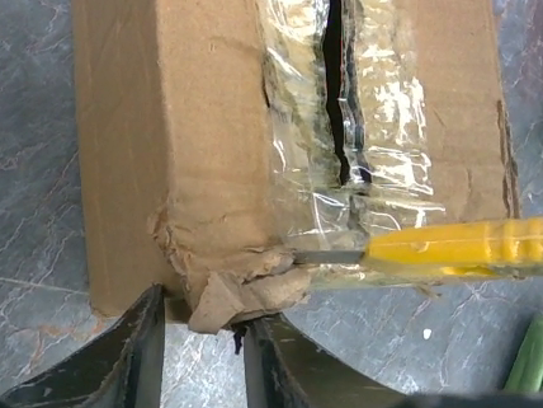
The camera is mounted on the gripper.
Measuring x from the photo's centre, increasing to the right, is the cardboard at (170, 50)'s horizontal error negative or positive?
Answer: negative
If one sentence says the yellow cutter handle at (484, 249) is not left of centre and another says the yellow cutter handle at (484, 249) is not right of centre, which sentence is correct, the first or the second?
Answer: the first
